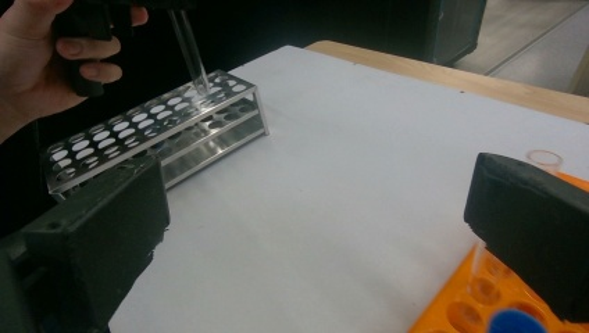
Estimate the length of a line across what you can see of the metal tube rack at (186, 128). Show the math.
Real size ≈ 23.9 cm
Edge pixels: (50, 193), (258, 99)
Size in the image = √((258 − 50)² + (193 − 99)²) = 228 px
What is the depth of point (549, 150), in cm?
31.8
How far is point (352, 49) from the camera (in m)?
0.660
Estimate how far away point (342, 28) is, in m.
1.198
